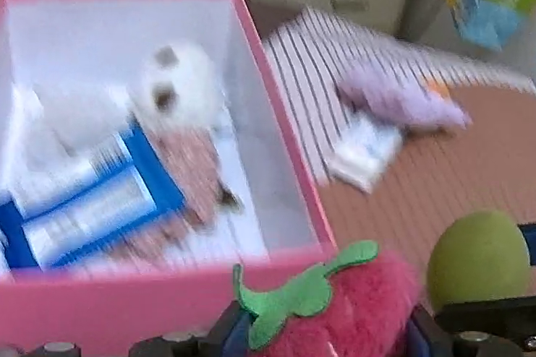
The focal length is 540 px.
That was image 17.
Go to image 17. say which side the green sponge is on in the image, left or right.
right
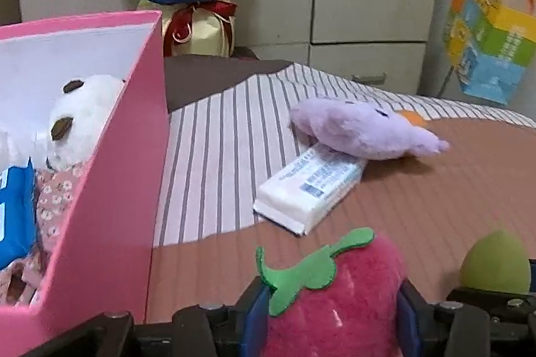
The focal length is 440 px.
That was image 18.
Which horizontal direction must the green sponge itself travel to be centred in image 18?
left
